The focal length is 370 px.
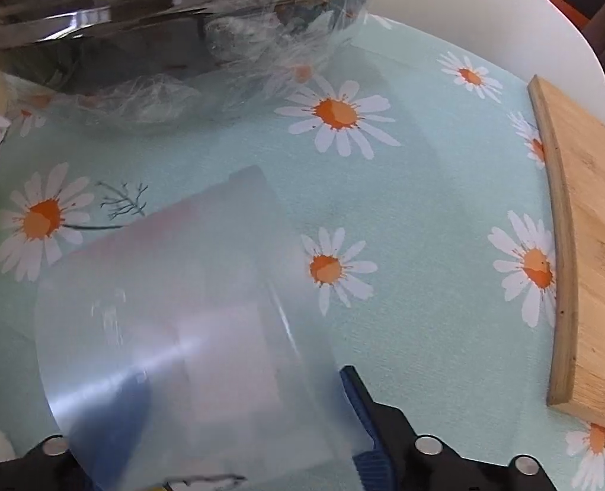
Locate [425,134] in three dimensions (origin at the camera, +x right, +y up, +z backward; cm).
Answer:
(7.1, 6.3, -19.1)

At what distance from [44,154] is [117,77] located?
0.07 m

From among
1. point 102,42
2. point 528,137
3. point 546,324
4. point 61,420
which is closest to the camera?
point 61,420

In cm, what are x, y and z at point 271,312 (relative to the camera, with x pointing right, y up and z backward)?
(-0.6, -1.4, -7.7)

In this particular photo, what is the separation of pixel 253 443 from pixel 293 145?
0.447ft

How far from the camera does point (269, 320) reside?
76 mm

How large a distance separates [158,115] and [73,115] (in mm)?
56

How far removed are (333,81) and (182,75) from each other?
0.313 ft

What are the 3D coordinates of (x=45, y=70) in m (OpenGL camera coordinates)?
(-0.114, 0.087, -0.125)

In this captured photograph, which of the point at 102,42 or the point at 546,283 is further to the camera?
the point at 546,283

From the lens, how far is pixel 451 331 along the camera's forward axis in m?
0.14

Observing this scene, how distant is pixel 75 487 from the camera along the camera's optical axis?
56 mm

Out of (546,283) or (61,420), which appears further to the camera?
(546,283)

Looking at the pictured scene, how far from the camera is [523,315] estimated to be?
0.15 m

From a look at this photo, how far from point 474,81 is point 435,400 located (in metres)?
0.22

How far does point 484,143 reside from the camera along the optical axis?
19.7 centimetres

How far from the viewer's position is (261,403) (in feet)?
0.24

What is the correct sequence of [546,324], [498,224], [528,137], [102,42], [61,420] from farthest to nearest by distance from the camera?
[528,137], [498,224], [546,324], [102,42], [61,420]

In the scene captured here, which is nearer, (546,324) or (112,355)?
(112,355)

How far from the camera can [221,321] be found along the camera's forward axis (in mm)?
74

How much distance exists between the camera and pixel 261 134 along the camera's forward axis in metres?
0.17

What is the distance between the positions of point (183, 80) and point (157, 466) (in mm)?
148

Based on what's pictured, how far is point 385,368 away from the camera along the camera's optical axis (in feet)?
0.42
